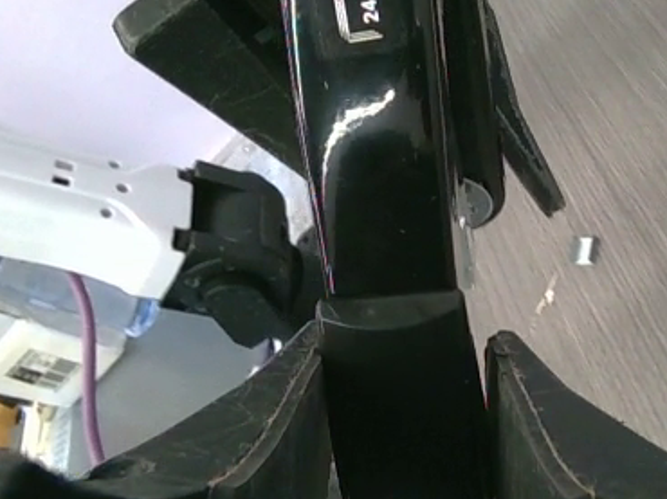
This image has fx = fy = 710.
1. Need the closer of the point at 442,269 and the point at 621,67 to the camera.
It looks like the point at 442,269 is nearer.
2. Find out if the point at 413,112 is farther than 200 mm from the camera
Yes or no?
No
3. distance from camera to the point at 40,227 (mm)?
I'd estimate 378 mm.
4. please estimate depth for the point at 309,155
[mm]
Depth: 117 mm.
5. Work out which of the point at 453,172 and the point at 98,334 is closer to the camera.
The point at 453,172 is nearer the lens.
